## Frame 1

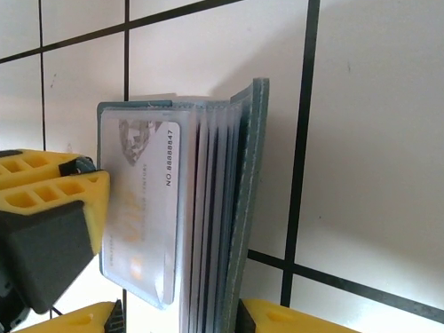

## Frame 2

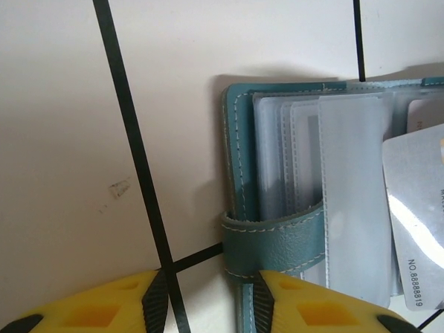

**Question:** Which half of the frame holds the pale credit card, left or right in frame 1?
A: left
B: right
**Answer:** A

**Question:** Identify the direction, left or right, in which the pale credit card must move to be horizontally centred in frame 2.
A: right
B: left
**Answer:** B

